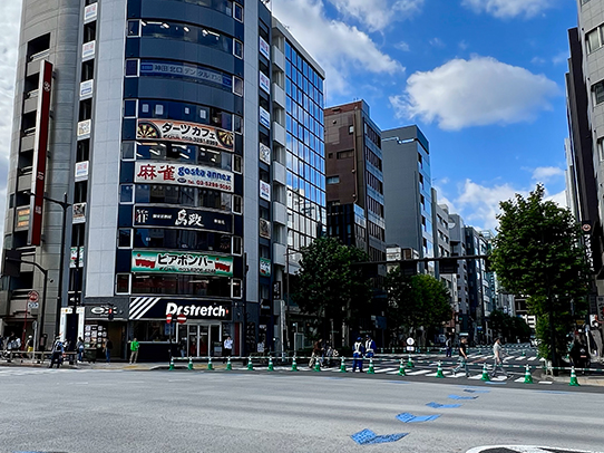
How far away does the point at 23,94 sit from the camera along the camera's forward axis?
163 ft

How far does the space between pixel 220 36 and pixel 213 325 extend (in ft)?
87.8

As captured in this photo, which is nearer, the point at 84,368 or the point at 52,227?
the point at 84,368

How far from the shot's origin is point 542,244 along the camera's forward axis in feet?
108

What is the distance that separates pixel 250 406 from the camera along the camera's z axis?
14431 mm

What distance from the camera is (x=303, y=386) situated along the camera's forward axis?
21243 millimetres

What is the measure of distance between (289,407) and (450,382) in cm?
1382

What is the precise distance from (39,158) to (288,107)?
28.5 meters

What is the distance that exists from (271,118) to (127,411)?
49001mm

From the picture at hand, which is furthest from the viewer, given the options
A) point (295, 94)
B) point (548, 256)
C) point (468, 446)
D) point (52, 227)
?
point (295, 94)

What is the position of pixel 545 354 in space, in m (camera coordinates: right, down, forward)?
(13.97, 7.49, 35.00)

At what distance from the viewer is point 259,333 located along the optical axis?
51057 millimetres

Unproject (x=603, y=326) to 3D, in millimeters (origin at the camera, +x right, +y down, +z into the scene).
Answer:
(21733, 7352, 44554)

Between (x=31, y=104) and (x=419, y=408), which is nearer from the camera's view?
(x=419, y=408)

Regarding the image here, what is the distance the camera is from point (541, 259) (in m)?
32.8

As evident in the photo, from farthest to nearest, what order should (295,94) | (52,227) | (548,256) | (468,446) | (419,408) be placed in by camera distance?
(295,94), (52,227), (548,256), (419,408), (468,446)

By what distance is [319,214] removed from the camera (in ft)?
226

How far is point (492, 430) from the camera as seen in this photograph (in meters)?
11.7

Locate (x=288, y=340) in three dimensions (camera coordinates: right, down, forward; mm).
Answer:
(-1715, 11736, 57576)

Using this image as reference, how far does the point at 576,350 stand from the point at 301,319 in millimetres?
29014

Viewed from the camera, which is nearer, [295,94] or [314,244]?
[314,244]

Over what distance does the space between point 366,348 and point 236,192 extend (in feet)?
60.2

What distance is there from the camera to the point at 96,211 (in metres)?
44.6
